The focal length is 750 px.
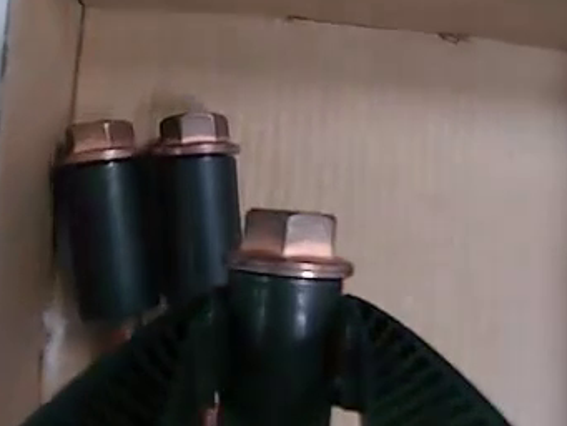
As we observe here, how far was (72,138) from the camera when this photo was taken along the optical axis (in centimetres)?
15.9

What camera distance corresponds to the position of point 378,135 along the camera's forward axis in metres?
0.175

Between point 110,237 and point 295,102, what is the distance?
53 millimetres

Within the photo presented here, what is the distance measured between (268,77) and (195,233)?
42 mm

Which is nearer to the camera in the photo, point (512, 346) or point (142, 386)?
point (142, 386)

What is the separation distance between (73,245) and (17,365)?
27mm

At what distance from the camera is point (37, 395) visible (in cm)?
17.1

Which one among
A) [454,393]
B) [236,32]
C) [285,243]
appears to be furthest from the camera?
[236,32]

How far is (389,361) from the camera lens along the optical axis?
0.110m

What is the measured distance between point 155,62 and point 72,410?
0.313 feet

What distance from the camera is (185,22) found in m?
0.173

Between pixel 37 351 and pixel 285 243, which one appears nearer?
pixel 285 243

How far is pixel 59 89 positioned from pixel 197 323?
0.072 metres

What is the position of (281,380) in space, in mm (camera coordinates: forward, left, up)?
(122, 0, -27)

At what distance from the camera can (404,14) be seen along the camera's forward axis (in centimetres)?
16.7

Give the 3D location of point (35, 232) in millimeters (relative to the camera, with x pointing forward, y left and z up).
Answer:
(159, 52, -4)

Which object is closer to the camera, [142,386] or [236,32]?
[142,386]

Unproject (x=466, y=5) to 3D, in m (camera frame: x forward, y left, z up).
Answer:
(0.160, -0.039, 0.045)

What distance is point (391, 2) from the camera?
160 millimetres

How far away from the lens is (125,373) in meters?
0.107

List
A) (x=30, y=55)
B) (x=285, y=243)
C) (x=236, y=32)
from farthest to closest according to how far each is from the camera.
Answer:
(x=236, y=32), (x=30, y=55), (x=285, y=243)

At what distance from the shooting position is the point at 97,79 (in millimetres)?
173
